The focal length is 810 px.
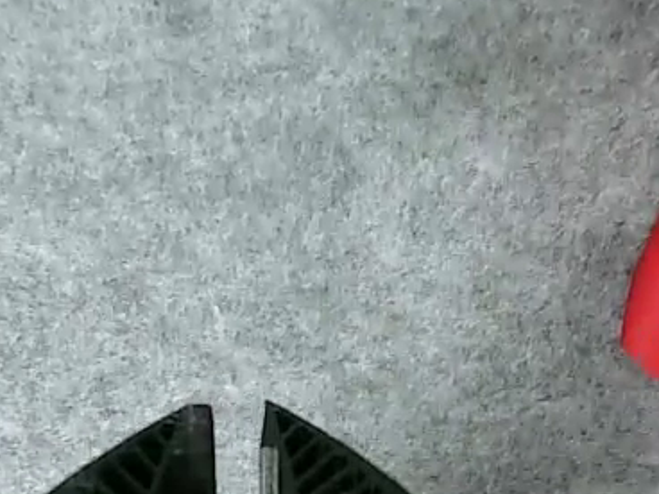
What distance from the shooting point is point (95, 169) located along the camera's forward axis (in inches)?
7.37

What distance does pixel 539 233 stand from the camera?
0.20 metres

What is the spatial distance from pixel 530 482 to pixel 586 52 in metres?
0.12

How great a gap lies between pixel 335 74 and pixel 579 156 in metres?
0.06

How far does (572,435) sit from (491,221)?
0.07 metres

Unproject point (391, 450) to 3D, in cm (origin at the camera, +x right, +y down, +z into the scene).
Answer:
(1.7, 5.6, 22.5)

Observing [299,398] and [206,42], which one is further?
[299,398]

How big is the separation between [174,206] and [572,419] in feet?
0.40

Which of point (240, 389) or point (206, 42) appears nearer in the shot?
point (206, 42)

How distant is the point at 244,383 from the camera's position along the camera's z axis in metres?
0.21

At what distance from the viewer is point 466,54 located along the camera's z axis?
18.6 centimetres

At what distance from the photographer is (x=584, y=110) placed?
0.19m

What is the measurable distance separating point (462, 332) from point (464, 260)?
0.066 ft

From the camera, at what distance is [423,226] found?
7.90 inches

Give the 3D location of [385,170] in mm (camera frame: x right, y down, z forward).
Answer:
(13, -18, 194)

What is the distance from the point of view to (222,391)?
21.3 centimetres

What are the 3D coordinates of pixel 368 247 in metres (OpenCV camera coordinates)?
(0.009, 0.000, 0.201)

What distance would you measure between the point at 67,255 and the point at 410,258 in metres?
0.09

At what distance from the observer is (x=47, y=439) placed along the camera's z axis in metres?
0.21

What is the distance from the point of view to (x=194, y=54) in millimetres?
180
